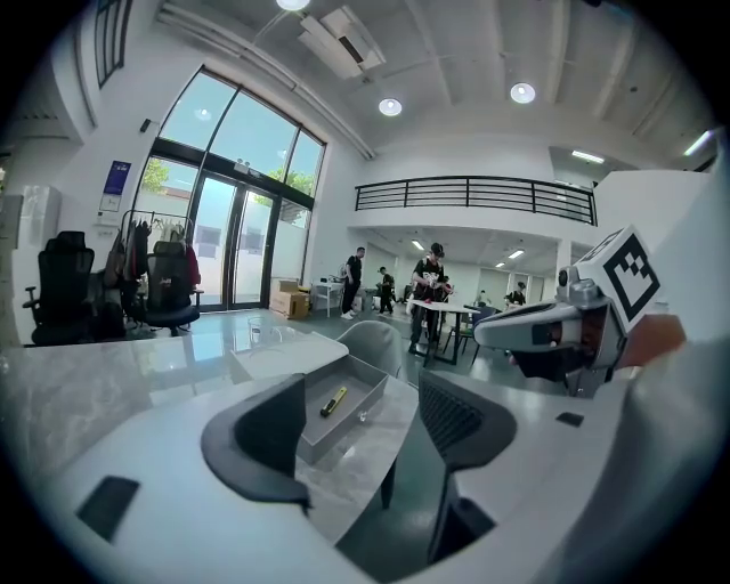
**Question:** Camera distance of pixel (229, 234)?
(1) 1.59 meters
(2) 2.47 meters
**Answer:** 2

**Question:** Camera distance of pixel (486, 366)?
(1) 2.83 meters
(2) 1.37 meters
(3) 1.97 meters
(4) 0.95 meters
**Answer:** 3

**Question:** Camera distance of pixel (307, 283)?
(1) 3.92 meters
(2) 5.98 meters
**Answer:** 1

